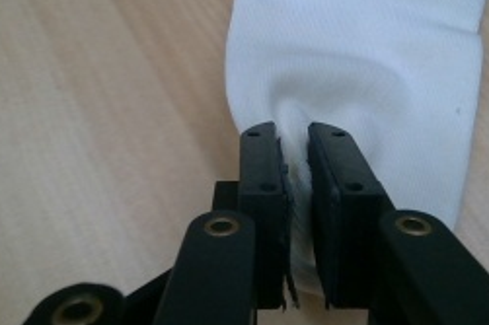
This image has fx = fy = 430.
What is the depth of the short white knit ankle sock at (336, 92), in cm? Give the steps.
Actual span ≈ 7.3 cm
Endpoints: (228, 92), (478, 92)
Apparent span = 478 − 228 = 250 px
Depth = focal length × actual span ÷ apparent span = 430 × 7.3 ÷ 250 = 12.6 cm
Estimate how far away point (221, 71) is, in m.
0.144
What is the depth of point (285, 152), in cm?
10.2
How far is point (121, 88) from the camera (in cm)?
14.3
